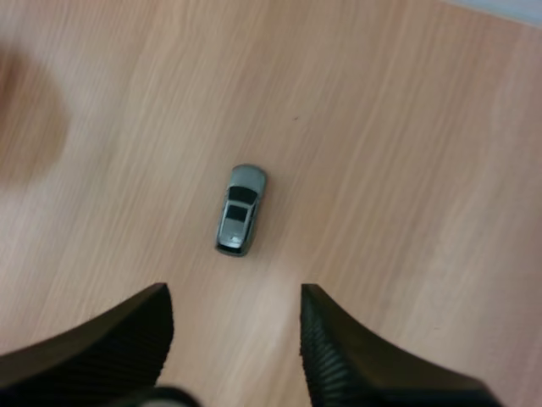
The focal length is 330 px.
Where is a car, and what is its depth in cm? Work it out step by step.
Pixel: (246, 190)
Opposite edges: (229, 255), (251, 165)
Size in the image = √((251 − 229)² + (255 − 165)²) = 93 px
Physical size ≈ 6.7 cm
Depth = focal length × physical size ÷ size in the image = 330 × 6.7 ÷ 93 = 23.8 cm
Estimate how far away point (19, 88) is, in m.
0.28
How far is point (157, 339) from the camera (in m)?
0.11
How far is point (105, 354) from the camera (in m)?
0.08
